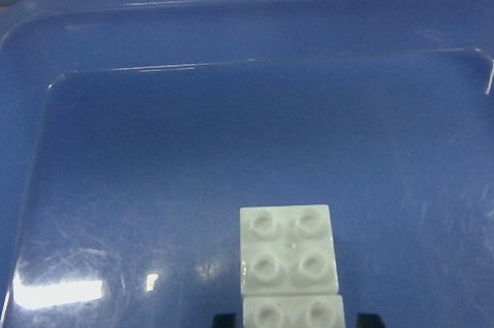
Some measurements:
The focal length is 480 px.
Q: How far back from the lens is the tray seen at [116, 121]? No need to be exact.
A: approximately 22cm
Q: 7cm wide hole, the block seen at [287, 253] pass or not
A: yep
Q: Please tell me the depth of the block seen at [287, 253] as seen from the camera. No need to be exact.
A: approximately 16cm
